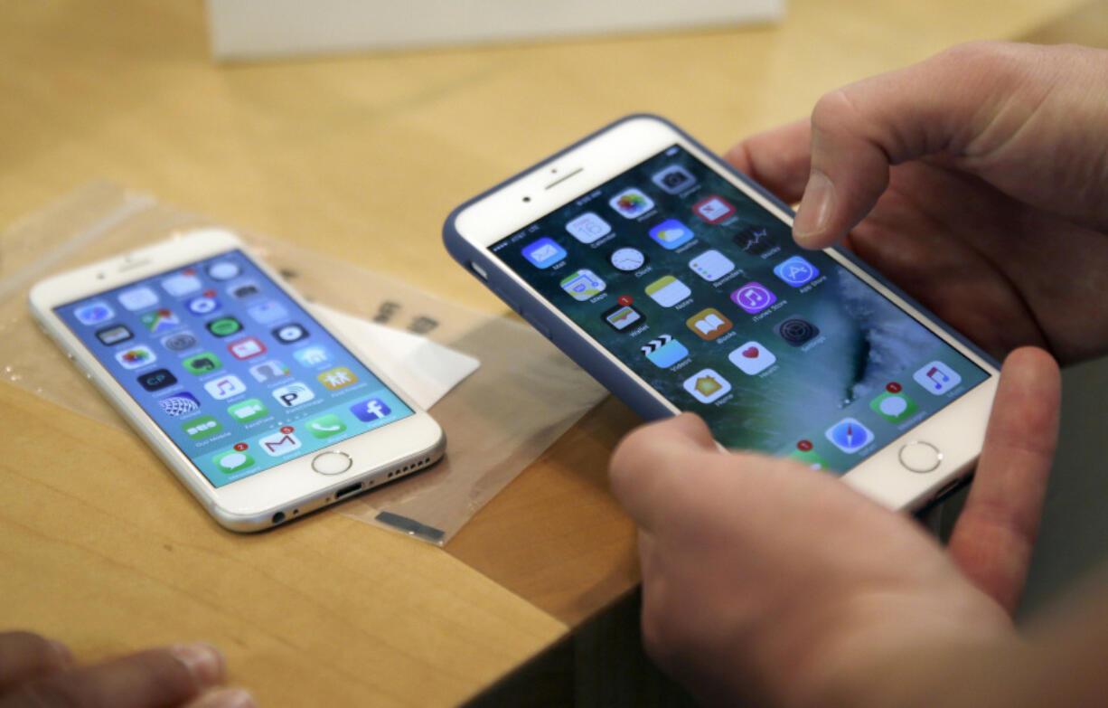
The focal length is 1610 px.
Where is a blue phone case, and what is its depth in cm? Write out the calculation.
Position in the image: (584, 344)
Edge pixels: (451, 255), (996, 365)
Size in the image = sqrt((996 - 451)**2 + (365 - 255)**2) = 556 px
Physical size ~ 13.8 cm
Distance = focal length * physical size / size in the image = 1610 * 13.8 / 556 = 40.0 cm
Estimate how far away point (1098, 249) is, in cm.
43.7
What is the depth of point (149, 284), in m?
0.434
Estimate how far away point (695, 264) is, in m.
0.415
